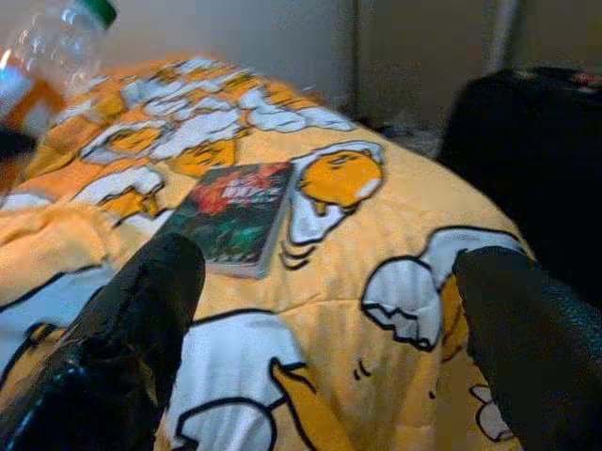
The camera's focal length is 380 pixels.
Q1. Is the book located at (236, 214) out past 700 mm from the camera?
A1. no

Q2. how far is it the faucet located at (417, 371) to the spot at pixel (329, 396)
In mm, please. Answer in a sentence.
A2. The camera can't see the faucet from here.

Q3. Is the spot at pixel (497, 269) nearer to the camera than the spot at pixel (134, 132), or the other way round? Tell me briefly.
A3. Should be the spot at pixel (497, 269).

